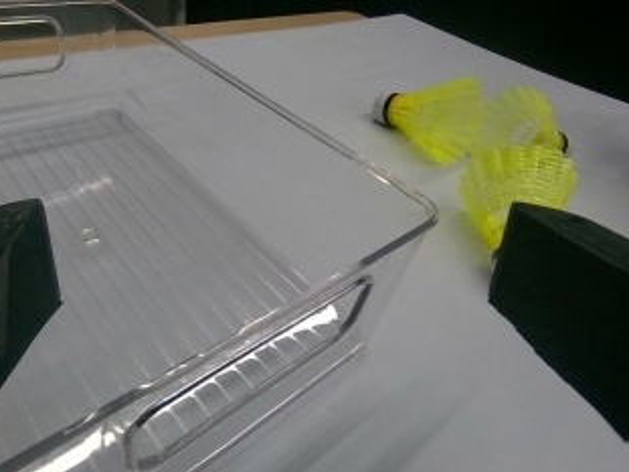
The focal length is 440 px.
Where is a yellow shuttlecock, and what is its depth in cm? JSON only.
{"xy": [435, 114], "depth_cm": 33.6}
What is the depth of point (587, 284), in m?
0.07
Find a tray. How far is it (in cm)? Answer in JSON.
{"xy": [235, 233], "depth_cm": 24.7}
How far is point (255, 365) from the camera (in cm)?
18.6
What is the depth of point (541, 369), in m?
0.21
